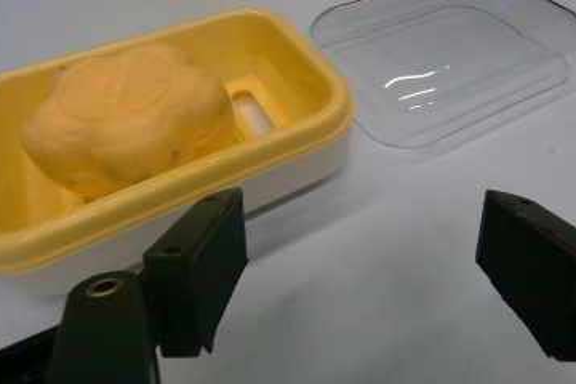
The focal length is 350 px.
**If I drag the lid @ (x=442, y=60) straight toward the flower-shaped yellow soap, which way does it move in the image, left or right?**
Left.

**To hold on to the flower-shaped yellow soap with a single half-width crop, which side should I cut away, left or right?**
Right.

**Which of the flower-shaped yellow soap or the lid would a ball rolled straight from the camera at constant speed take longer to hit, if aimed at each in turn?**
The lid.

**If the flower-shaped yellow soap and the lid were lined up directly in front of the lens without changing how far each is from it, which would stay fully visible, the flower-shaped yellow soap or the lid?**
The flower-shaped yellow soap.

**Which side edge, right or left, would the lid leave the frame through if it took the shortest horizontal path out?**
Right.

